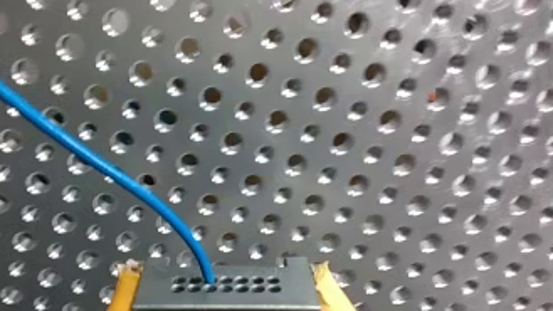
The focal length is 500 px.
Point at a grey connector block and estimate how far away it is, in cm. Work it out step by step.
Pixel: (261, 300)
Opposite edges: (136, 296), (316, 296)
Apparent span = 316 − 136 = 180 px
Real span ≈ 4.0 cm
Distance = focal length × real span ÷ apparent span = 500 × 4.0 ÷ 180 = 11.1 cm
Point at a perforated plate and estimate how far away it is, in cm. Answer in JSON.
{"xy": [340, 128], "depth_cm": 20.5}
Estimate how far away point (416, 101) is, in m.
0.202
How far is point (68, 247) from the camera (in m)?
0.224
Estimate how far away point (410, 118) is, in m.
0.204
